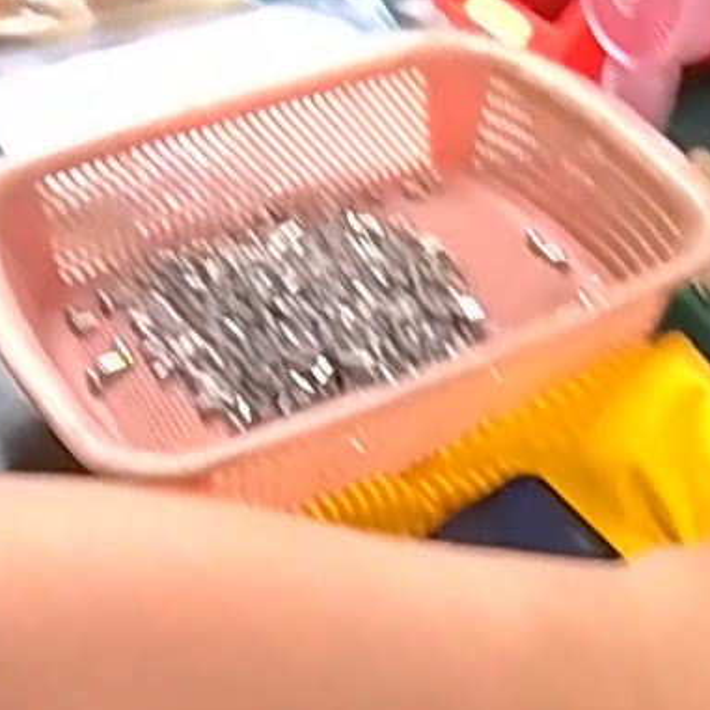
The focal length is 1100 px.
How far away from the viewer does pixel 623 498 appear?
427mm

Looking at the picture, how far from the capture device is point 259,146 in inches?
21.91

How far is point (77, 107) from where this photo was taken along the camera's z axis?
71.0 cm

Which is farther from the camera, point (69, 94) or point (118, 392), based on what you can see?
point (69, 94)

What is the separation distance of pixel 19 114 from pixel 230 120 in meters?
0.211

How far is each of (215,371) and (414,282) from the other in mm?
106

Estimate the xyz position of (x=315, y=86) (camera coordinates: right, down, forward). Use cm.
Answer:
(-1.9, -13.1, 55.2)

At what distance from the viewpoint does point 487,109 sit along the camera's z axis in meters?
0.573

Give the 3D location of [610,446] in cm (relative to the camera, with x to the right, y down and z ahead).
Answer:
(9.9, 3.6, 42.8)

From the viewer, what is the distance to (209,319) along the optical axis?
0.490m

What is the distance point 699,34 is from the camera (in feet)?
1.719

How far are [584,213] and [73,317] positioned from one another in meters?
0.251

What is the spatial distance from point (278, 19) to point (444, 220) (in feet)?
0.783

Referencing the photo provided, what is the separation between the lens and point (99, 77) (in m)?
0.709

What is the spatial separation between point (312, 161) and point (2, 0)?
0.938 ft

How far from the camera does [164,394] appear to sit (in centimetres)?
47.8

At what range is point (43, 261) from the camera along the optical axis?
50.9 centimetres

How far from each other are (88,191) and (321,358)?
0.456 ft

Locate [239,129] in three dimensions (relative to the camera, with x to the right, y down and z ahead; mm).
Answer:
(-56, -109, 545)
